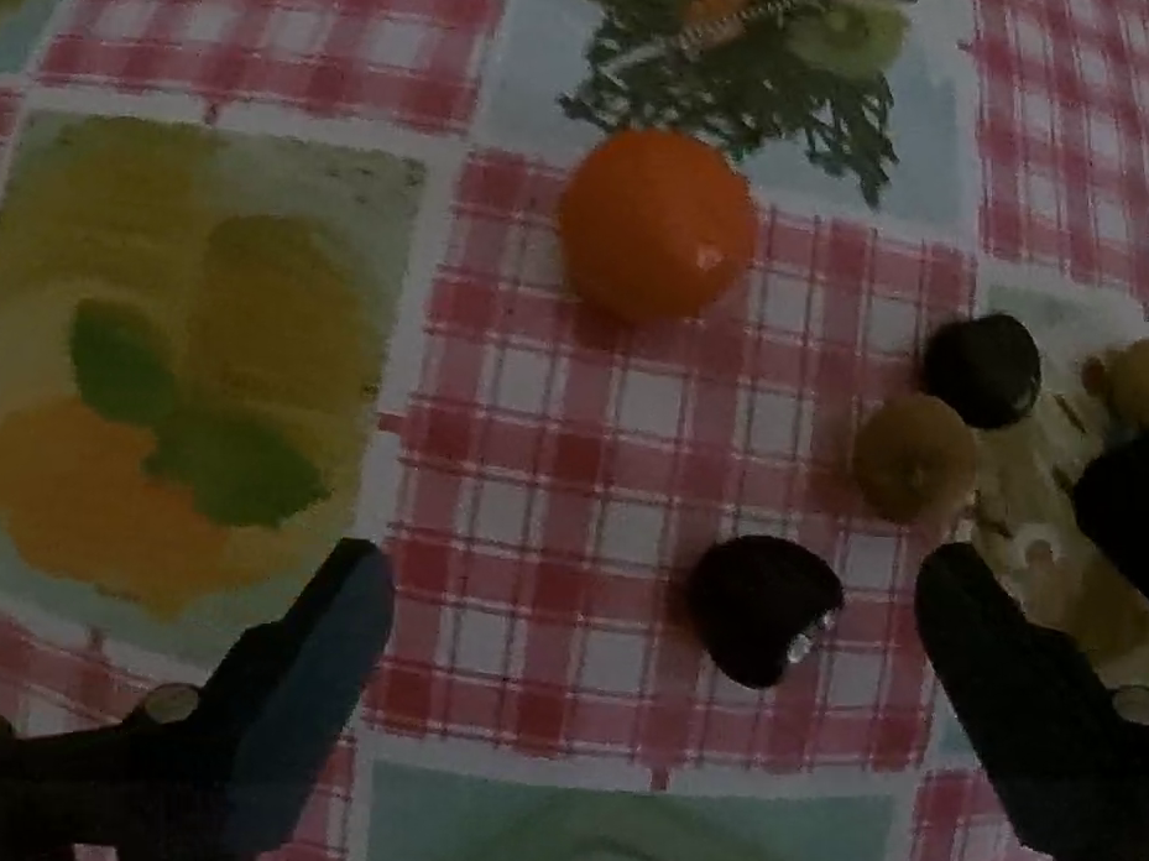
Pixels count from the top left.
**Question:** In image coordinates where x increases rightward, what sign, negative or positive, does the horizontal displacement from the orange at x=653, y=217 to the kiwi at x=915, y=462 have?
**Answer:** positive

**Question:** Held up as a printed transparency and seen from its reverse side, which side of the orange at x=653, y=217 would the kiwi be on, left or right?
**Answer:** left

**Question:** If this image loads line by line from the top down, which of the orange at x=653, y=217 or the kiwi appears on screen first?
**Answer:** the orange

